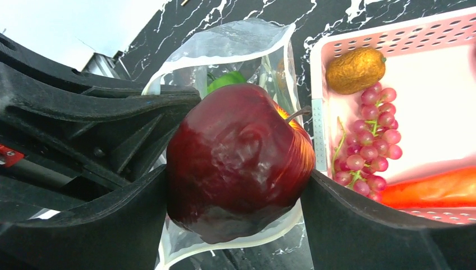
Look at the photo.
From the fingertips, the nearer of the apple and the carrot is the apple.
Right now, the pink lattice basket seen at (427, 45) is 11 inches from the gripper tips.
